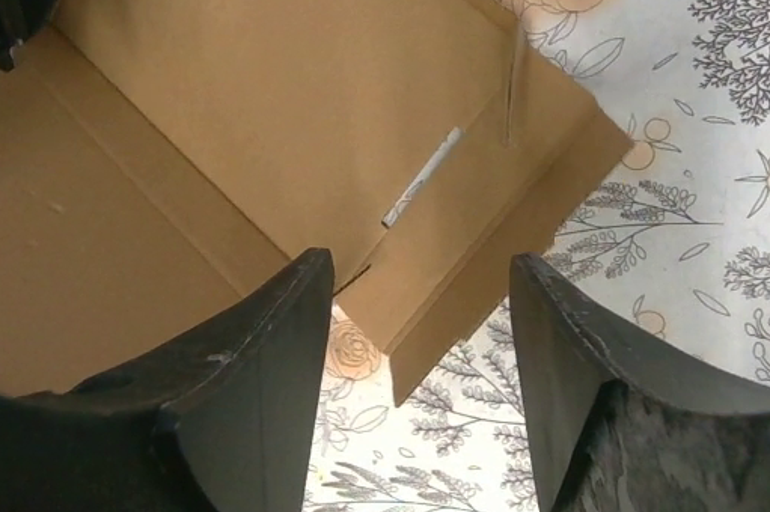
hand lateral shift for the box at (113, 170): left by 12.8 cm
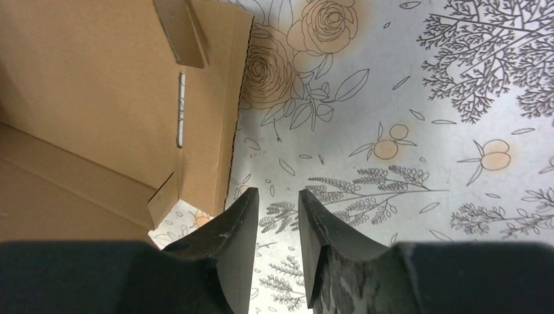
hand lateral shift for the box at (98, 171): left by 14.1 cm
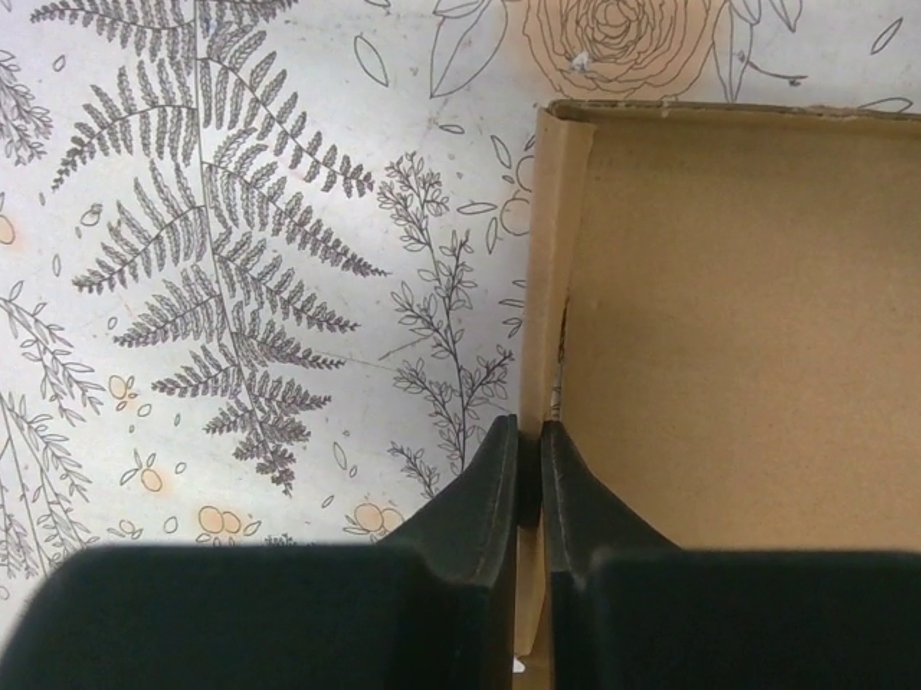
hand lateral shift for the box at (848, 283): right by 7.0 cm
